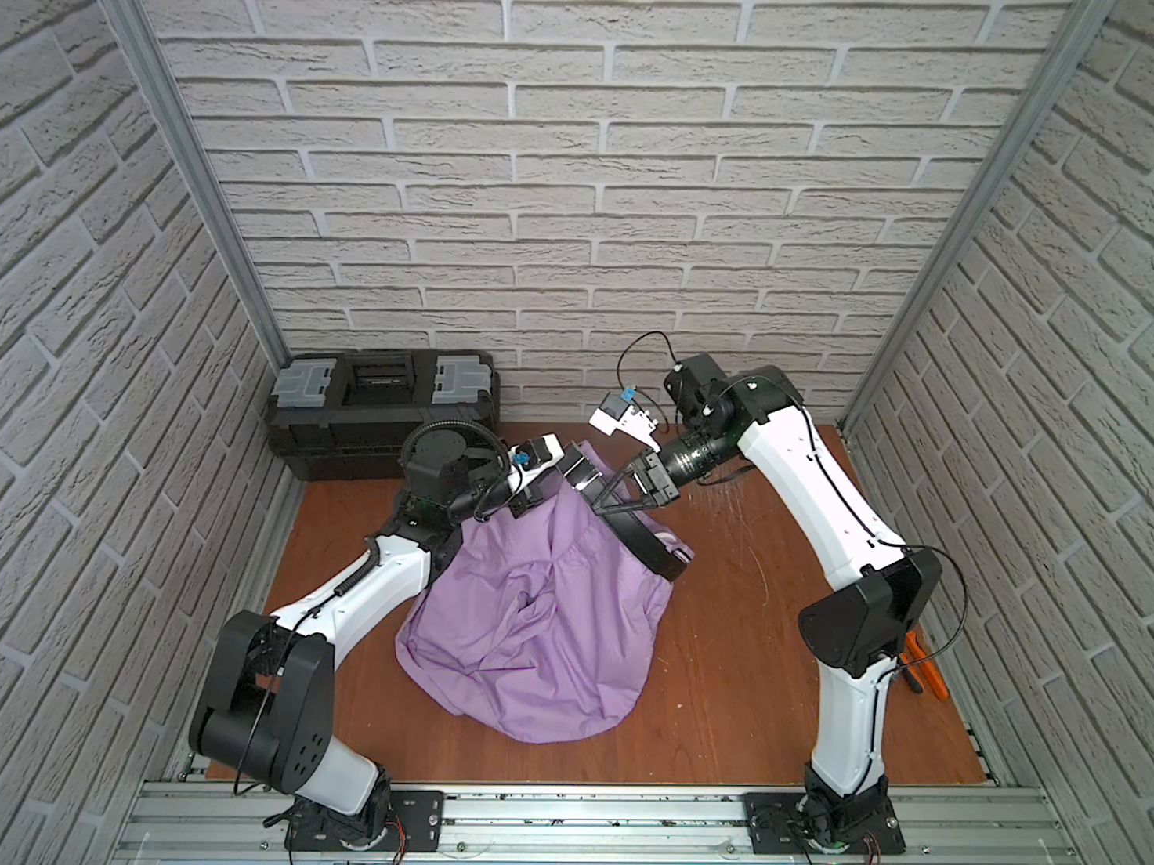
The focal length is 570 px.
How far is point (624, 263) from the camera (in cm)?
99.8
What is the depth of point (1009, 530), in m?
0.834
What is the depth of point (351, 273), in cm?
101.4
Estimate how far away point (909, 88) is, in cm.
78.5
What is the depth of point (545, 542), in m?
0.845
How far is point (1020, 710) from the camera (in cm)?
81.8
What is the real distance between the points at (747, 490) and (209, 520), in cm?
96.6
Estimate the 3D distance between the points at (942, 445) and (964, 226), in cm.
35.5
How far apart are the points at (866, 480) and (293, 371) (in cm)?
117.2
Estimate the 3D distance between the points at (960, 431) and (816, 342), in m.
0.306
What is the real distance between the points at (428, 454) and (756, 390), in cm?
36.1
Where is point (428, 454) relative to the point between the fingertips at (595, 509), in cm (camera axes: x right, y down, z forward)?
-19.3, -6.7, -6.9
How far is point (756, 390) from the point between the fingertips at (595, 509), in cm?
23.8
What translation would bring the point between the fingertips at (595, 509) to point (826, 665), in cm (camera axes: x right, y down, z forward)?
21.9, 14.6, -14.5
